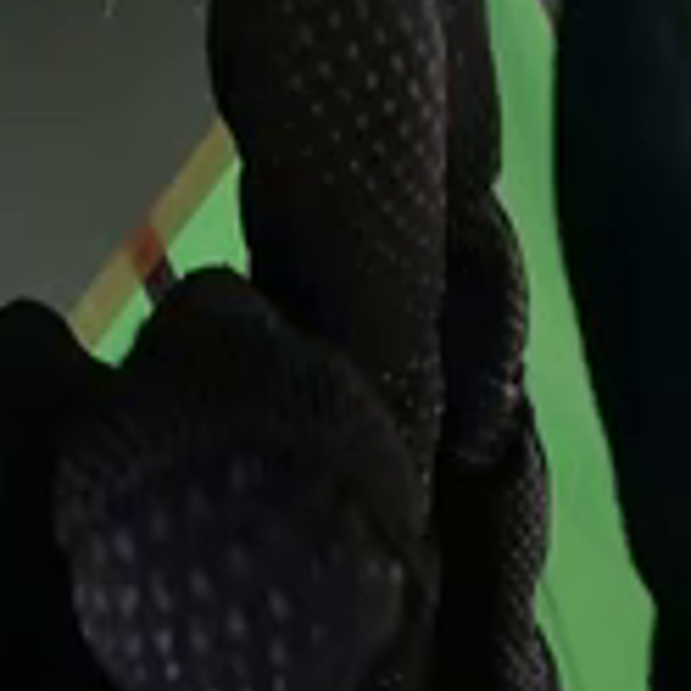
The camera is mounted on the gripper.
Measured from the camera, the surface at (548,404) is 1.4 m away.
The surface at (571,638) appears at a camera distance of 1.4 m.
Looking through the camera, the surface at (521,2) is about 1.4 m away.
The distance of the surface at (521,2) from the surface at (548,404) is about 0.5 m.
The image puts the surface at (537,103) at a depth of 1.4 m.
The actual distance between the surface at (571,638) and the surface at (537,103) is close to 0.6 m.
By my estimate, the surface at (576,515) is 1.4 m from the camera.
